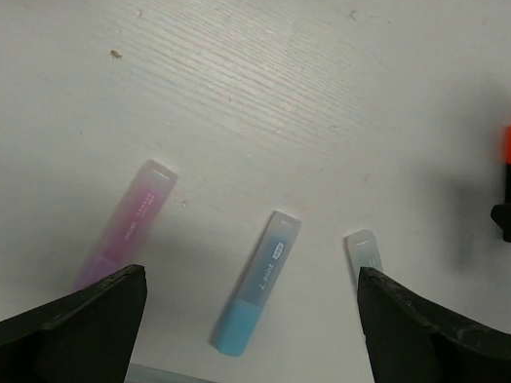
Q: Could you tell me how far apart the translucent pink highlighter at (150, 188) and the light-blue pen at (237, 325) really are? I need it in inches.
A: 4.7
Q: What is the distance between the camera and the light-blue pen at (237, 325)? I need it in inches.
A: 11.4
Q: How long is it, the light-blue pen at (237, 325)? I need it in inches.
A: 4.5
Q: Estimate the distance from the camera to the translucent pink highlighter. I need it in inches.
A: 10.1
